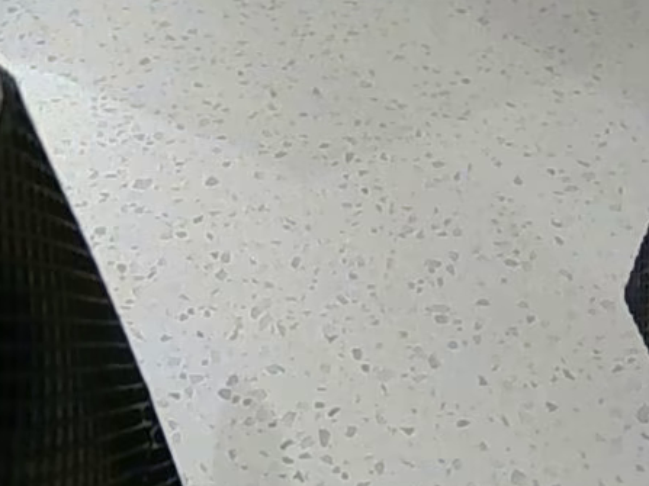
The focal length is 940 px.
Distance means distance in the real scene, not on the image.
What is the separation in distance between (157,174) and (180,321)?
65mm

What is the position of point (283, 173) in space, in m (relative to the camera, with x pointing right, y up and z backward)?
(-0.014, 0.023, -0.319)

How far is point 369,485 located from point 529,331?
0.07 metres

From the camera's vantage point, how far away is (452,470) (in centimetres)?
24.3

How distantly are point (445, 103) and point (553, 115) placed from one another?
0.04m

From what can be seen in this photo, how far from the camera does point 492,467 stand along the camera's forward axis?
0.803 ft

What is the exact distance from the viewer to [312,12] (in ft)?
1.29

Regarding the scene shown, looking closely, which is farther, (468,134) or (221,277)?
(468,134)

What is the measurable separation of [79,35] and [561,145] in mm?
184

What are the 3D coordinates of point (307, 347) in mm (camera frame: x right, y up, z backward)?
(-5, -30, -266)

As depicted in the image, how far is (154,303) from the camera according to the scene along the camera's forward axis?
0.27m

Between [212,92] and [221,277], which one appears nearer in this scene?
[221,277]

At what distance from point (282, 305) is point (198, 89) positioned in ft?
0.35

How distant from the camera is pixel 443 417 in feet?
0.84

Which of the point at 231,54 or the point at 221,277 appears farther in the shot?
the point at 231,54

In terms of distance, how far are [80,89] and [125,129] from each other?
1.12 inches

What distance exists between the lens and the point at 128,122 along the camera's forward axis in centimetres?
32.9

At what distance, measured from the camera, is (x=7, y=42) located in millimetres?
353

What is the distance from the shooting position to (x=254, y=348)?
263 millimetres

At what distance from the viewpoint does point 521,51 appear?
0.39 metres

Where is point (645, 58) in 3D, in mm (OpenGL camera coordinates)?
(125, 72, -394)
